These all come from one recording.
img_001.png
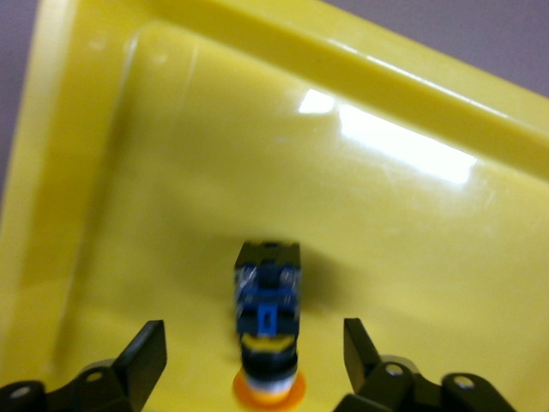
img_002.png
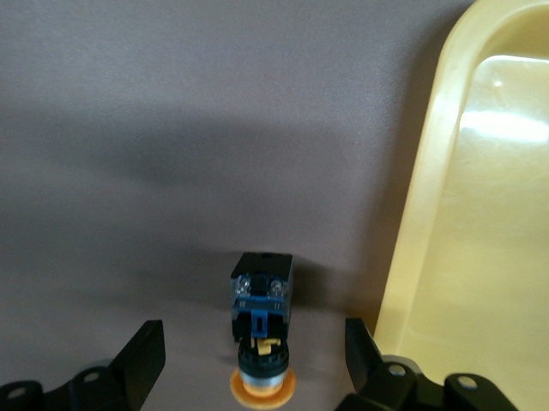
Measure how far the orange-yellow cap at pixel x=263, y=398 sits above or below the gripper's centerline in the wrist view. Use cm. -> 4.8cm down.
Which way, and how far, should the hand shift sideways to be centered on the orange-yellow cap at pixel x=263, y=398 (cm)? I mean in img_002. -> 0.4cm to the right.
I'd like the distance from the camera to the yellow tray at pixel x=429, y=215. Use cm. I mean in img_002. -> 14.8cm.
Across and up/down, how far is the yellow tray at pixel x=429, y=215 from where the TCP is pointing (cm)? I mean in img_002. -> 7.9cm to the right, 5.7cm up.
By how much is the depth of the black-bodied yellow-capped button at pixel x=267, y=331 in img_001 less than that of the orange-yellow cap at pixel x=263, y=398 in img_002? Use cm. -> 3.5cm.
